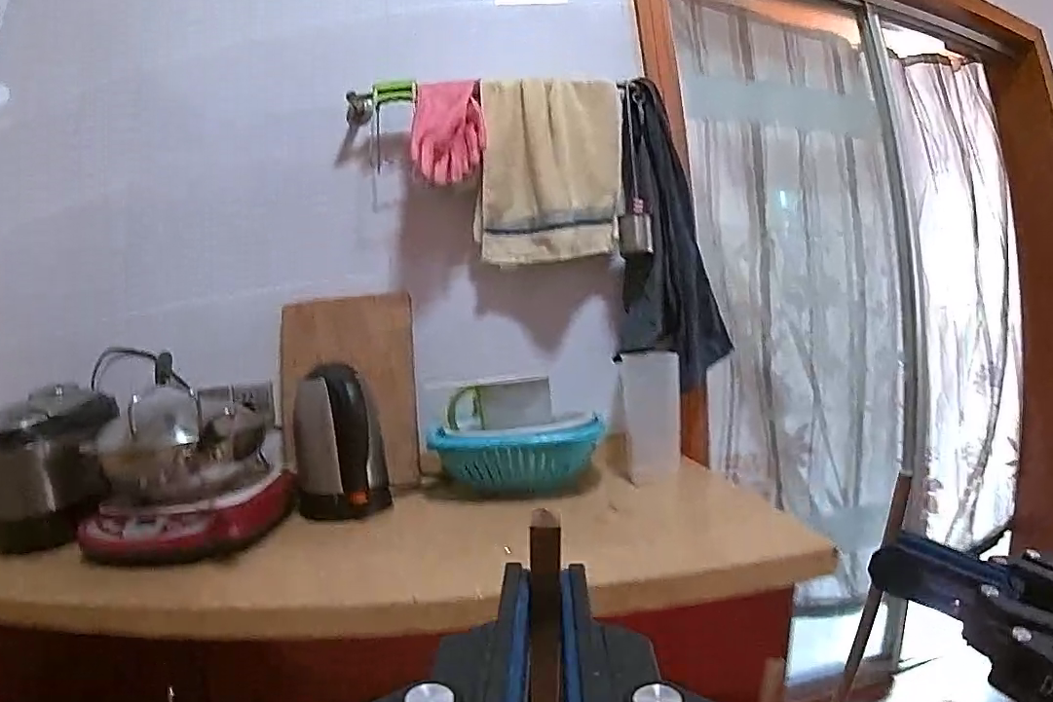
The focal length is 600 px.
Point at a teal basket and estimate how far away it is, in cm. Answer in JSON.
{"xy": [510, 463], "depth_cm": 88.5}
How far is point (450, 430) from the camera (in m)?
0.927
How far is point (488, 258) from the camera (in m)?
1.029
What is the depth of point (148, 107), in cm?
94.8
